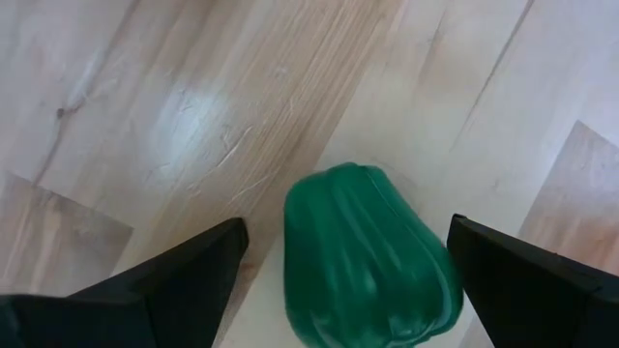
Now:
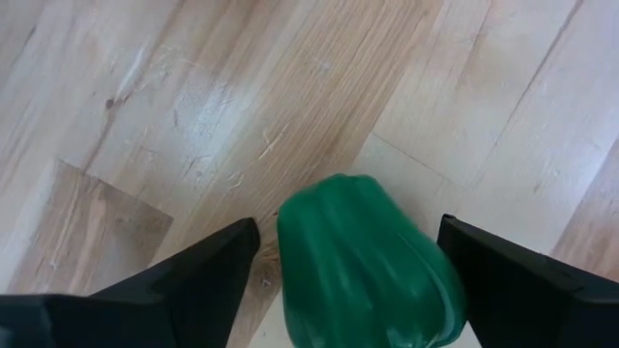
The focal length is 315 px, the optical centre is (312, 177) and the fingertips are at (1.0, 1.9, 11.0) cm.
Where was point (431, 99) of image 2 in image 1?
[391, 101]
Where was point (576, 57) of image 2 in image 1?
[529, 56]
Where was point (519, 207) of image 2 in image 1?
[480, 204]
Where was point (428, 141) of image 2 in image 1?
[389, 143]
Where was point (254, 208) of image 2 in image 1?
[216, 216]
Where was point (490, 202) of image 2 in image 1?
[452, 201]
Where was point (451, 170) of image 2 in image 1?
[412, 171]
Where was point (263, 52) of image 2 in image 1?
[220, 57]
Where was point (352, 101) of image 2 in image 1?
[312, 106]
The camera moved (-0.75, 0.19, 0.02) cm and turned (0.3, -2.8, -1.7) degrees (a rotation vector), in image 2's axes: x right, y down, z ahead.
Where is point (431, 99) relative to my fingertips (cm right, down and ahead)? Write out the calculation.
In image 1: (391, 101)
Lens distortion: small
Corrected for the turn = (391, 101) rotated by (-0.3, 2.8, 1.7) degrees = (410, 104)
Shift in x = 410 - 431 = -21 px
Pixels from centre = 410 - 312 = 98 px
Depth = (focal length * move right - pixels from centre * move ahead) / shift = (315 * (-0.75) - 98 * 0.02) / (-21) = (-236.25 - 1.96) / (-21) = -238.21 / (-21) = 11.3 cm
Right of the camera = (x - centre x) * depth / focal length = (431 - 312) * 11.3 / 315 = 4.3 cm
Down from the camera = (y - centre y) * depth / focal length = (99 - 177) * 11.3 / 315 = -2.8 cm
From the fingertips = (right, down, depth) - fingertips = (4.3, -2.8, 11.3) - (1.0, 1.9, 11.0) = (3.3, -4.7, 0.3) cm
Between the fingers? no
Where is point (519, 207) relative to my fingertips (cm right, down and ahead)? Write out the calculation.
In image 1: (480, 204)
Lens distortion: small
Corrected for the turn = (480, 204) rotated by (-0.3, 2.8, 1.7) degrees = (499, 212)
Shift in x = 499 - 519 = -20 px
Pixels from centre = 499 - 312 = 187 px
Depth = (focal length * move right - pixels from centre * move ahead) / shift = (315 * (-0.75) - 187 * 0.02) / (-20) = (-236.25 - 3.74) / (-20) = -239.99 / (-20) = 12.0 cm
Right of the camera = (x - centre x) * depth / focal length = (519 - 312) * 12.0 / 315 = 7.9 cm
Down from the camera = (y - centre y) * depth / focal length = (207 - 177) * 12.0 / 315 = 1.1 cm
From the fingertips = (right, down, depth) - fingertips = (7.9, 1.1, 12.0) - (1.0, 1.9, 11.0) = (6.9, -0.8, 1.0) cm
Between the fingers? no
